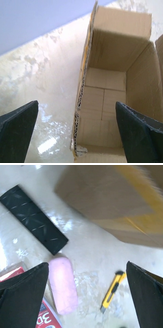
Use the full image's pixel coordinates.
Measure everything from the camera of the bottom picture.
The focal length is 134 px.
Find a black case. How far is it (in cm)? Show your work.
Position in the image: (32, 219)
Opposite edges: (26, 227), (42, 211)
Size in pixels = sqrt((42 - 26)^2 + (227 - 211)^2) = 23 px
True size: about 4.9 cm
Depth = focal length * true size / size in pixels = 134 * 4.9 / 23 = 28.5 cm
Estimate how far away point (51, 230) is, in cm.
30.4
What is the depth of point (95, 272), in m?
0.40
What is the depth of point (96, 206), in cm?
23.2
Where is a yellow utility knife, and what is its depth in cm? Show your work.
Position in the image: (112, 291)
Opposite edges: (100, 309), (122, 271)
Size in pixels = sqrt((122 - 100)^2 + (309 - 271)^2) = 44 px
True size: about 14.3 cm
Depth = focal length * true size / size in pixels = 134 * 14.3 / 44 = 43.6 cm
